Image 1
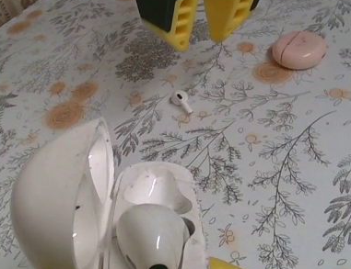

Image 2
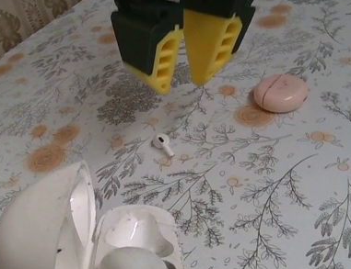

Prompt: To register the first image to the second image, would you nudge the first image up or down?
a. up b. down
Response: b. down

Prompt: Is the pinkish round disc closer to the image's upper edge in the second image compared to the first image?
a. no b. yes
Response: a. no

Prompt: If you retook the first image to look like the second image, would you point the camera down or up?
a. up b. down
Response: a. up

